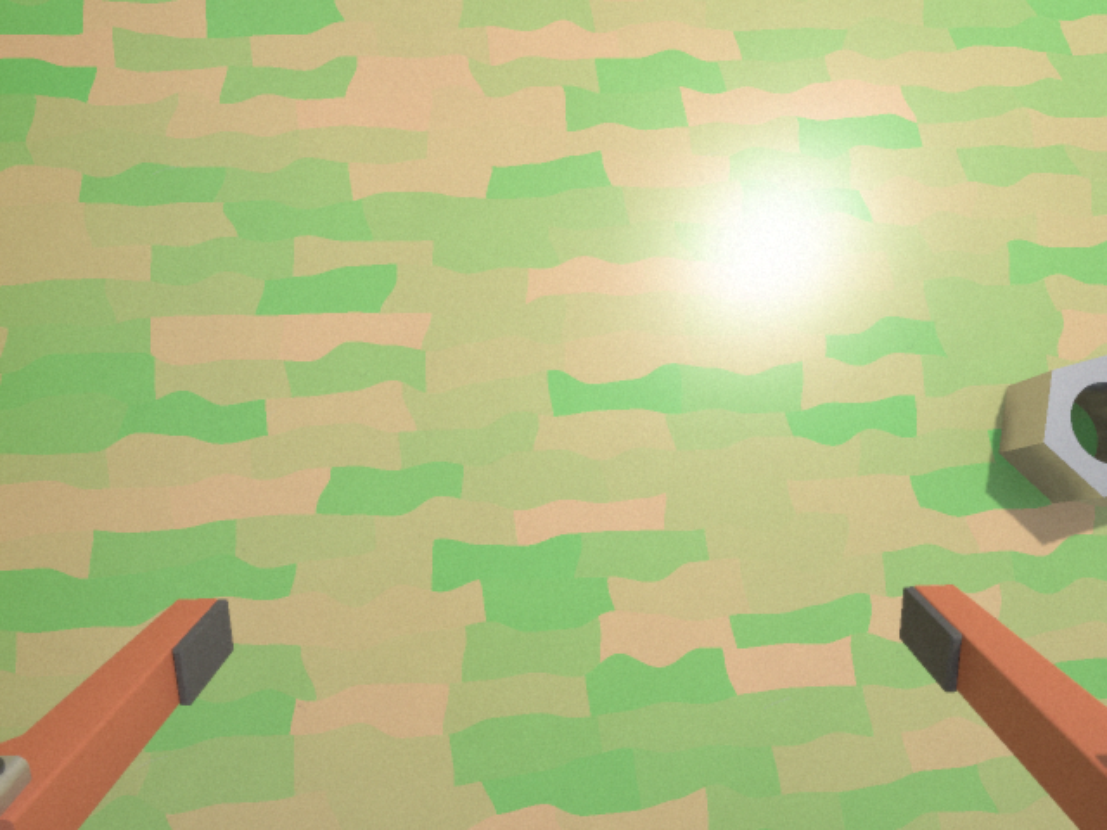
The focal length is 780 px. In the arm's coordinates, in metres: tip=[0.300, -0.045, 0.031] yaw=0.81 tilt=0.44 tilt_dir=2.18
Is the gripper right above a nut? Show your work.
Nut: pixel (1049, 431)
Going straight down, the gripper lands at: (532, 598)
Offset right in the image ~ 0.147 m
Offset up in the image ~ 0.044 m
Image right, in the arm's axes = (cos(yaw), sin(yaw)) = (cos(0.81), sin(0.81)) = (0.689, 0.724)
Image up, in the arm's axes = (-sin(yaw), cos(yaw)) = (-0.724, 0.689)
Move = offset right * image right + offset up * image up = 0.147 * (0.689, 0.724) + 0.044 * (-0.724, 0.689) = (0.069, 0.137) m
Goal = tip + move = (0.300, -0.045) + (0.069, 0.137) = (0.369, 0.092) m
Distance to move = sqrt(0.069**2 + 0.137**2) = 0.153 m
Lined up (within 0.02 m)? 0.153 >= 0.02, so no
